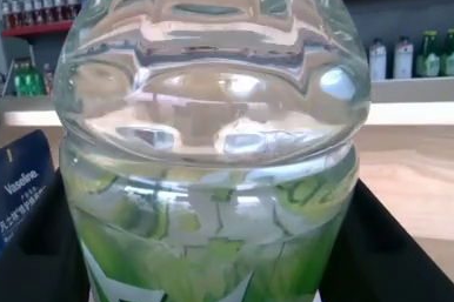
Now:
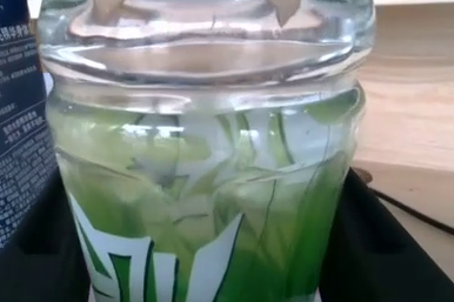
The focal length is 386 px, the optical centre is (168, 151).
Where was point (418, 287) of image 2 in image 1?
on the gripper
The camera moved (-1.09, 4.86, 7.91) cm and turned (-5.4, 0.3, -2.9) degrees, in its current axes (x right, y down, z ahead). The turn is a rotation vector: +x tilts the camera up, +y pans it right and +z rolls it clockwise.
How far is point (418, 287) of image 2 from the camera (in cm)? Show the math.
In image 1: it moves with the camera, so can't triangulate
Depth ≈ 7.0 cm
